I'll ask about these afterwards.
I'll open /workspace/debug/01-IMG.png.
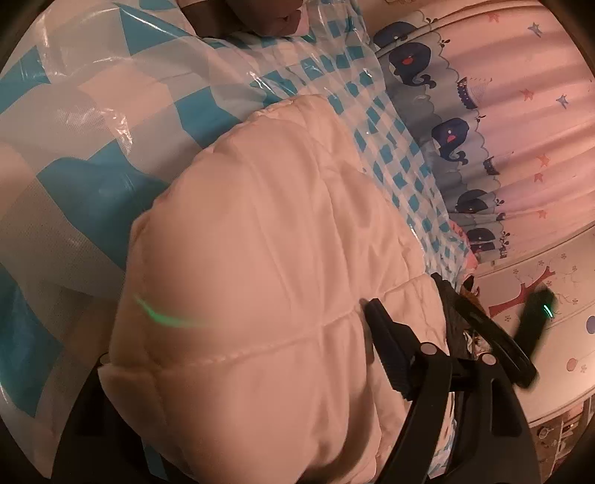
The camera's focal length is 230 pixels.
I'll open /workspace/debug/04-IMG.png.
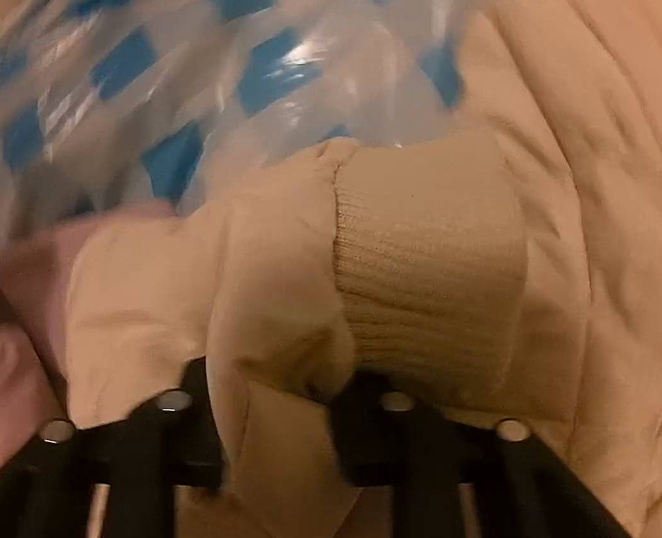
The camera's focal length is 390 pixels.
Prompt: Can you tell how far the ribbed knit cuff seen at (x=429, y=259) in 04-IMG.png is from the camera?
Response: Its depth is about 8.0 centimetres.

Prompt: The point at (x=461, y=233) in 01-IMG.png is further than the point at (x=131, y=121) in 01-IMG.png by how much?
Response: Roughly 116.3 centimetres farther from the camera.

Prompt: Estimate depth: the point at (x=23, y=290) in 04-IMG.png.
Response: Depth: 16.9 centimetres.

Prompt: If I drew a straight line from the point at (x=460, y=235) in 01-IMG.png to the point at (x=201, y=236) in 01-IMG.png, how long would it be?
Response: Just about 160.3 centimetres.

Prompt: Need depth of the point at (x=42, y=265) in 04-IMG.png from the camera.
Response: Estimated at 17.6 centimetres.

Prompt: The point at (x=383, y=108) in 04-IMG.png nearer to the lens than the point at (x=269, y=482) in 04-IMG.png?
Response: No

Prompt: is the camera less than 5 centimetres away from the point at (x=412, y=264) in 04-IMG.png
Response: No

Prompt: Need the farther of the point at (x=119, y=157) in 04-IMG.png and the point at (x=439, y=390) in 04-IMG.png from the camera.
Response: The point at (x=119, y=157) in 04-IMG.png lies farther out.

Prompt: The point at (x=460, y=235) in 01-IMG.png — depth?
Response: Somewhere near 122.8 centimetres.

